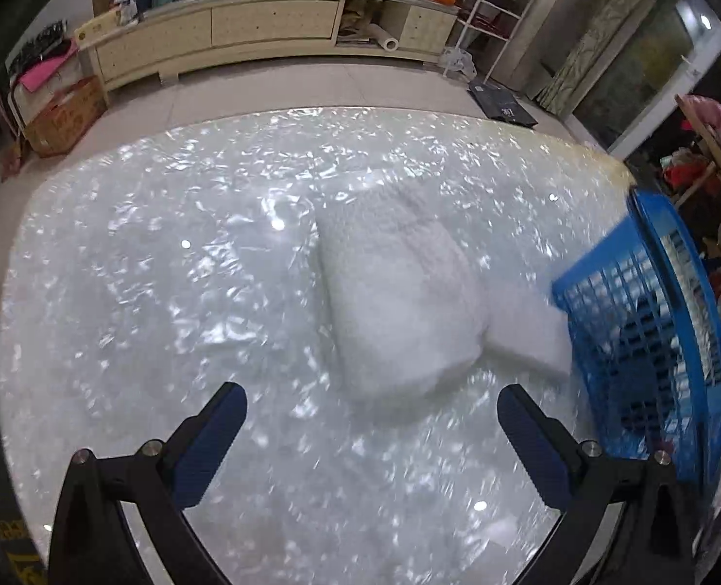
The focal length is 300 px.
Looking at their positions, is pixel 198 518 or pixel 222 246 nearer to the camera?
pixel 198 518

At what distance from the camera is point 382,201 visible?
0.191m

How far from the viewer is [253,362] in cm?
17.9

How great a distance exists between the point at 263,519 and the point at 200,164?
0.947 feet

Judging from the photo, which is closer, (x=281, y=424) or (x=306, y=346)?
(x=281, y=424)

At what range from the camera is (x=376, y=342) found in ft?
0.538

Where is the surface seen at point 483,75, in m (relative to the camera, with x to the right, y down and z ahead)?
(0.732, -1.327, 1.334)

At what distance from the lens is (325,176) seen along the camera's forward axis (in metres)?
0.248

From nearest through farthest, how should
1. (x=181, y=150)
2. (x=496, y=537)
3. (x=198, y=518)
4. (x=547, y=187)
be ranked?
(x=198, y=518), (x=496, y=537), (x=181, y=150), (x=547, y=187)

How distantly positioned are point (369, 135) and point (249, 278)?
196 mm

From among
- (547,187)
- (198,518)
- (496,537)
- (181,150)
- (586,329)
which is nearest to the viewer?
(198,518)

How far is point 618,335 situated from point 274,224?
0.288 metres

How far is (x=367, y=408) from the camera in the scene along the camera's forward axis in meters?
0.181

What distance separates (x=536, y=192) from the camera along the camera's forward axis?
0.310 metres

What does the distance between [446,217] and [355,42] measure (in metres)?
1.437

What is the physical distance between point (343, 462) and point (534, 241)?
0.904 ft

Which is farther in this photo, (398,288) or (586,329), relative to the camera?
(586,329)

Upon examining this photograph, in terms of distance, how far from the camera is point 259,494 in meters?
0.146

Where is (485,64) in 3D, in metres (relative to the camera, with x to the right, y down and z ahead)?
(0.747, -1.407, 1.304)

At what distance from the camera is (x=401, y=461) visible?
17.1 centimetres

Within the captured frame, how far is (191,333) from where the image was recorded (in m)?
0.176

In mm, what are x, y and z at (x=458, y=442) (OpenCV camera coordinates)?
(68, 105, 181)

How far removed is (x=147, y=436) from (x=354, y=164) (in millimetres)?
279
